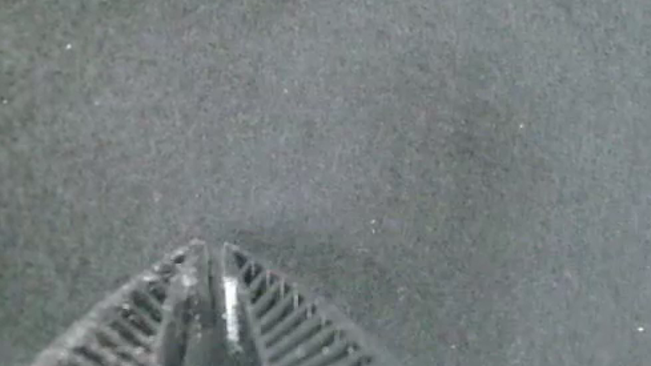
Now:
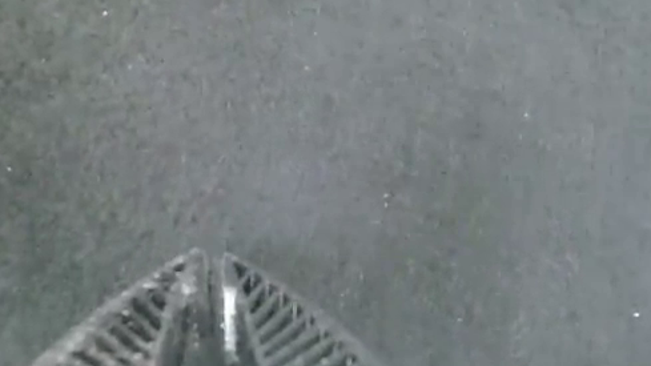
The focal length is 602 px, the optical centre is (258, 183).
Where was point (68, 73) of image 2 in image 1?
[31, 114]
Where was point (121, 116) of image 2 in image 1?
[89, 155]
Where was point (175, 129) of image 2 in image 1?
[146, 165]
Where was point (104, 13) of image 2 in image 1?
[67, 48]
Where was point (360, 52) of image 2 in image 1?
[342, 70]
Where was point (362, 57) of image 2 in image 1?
[345, 76]
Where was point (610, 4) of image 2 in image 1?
[611, 1]
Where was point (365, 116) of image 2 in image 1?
[349, 138]
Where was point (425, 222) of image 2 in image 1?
[415, 246]
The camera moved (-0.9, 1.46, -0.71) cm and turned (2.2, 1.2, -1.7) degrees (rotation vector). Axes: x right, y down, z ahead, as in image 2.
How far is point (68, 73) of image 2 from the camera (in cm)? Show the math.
Match in image 1: (31, 114)
Lens distortion: small
Without the rotation = (31, 114) rotated by (-2.2, -1.2, 1.7) degrees = (19, 130)
Disparity in y = 130 - 73 = 57 px
Pixels from centre = 130 - 183 = -53 px
Depth = (focal length · move down - pixels from centre · move ahead) / disparity = (602 · 1.46 - (-53) · (-0.71)) / 57 = (878.92 - 37.63) / 57 = 841.29 / 57 = 14.8 cm
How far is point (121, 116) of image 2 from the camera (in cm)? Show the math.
Match in image 1: (89, 155)
Lens distortion: small
Without the rotation = (89, 155) rotated by (-2.2, -1.2, 1.7) degrees = (76, 173)
Disparity in y = 173 - 116 = 57 px
Pixels from centre = 173 - 183 = -10 px
Depth = (focal length · move down - pixels from centre · move ahead) / disparity = (602 · 1.46 - (-10) · (-0.71)) / 57 = (878.92 - 7.1) / 57 = 871.82 / 57 = 15.3 cm
